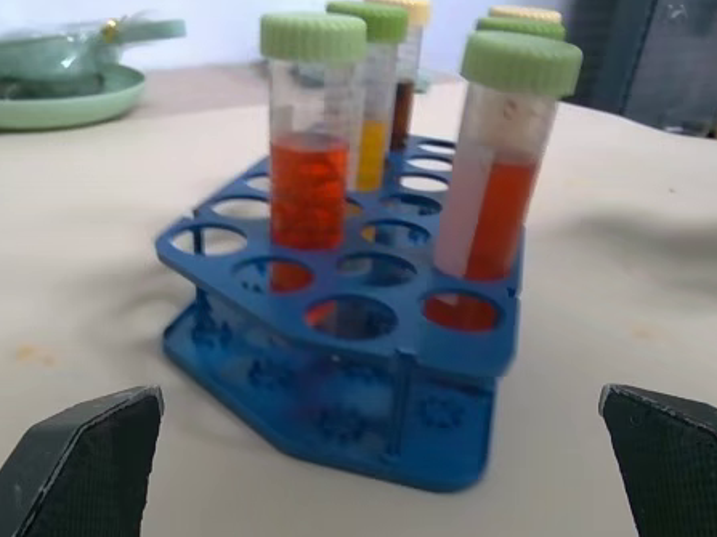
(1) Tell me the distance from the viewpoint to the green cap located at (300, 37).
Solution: 19.5 cm
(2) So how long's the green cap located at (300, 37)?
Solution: 3.3 cm
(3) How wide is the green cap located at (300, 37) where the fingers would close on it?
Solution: 1.5 cm
